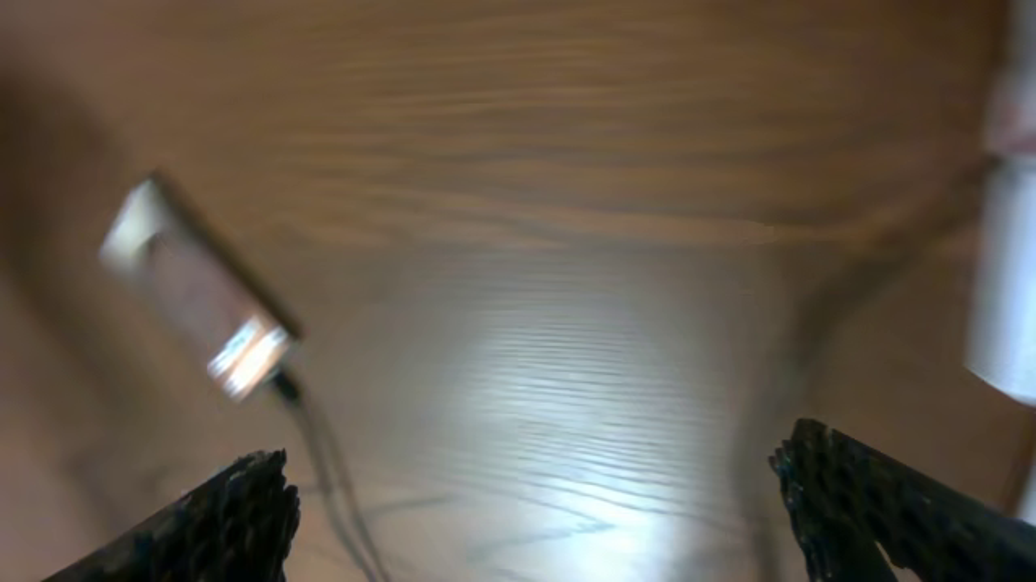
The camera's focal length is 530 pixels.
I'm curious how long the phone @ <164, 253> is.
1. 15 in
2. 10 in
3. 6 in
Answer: 3
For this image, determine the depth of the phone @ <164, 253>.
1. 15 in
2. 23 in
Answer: 1
